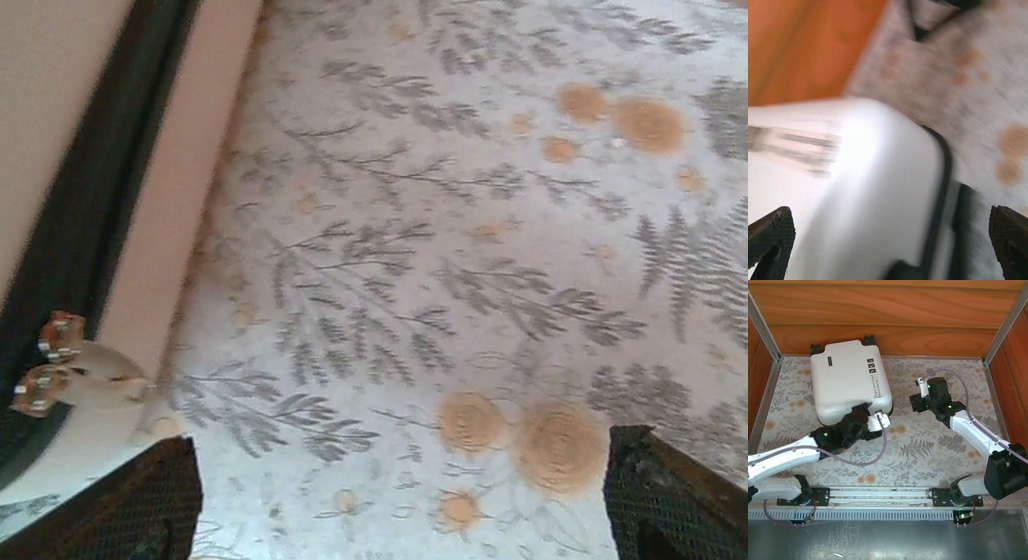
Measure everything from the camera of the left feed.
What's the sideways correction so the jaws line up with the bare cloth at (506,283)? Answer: 6 cm to the right
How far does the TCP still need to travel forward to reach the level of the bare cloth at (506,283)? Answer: 18 cm
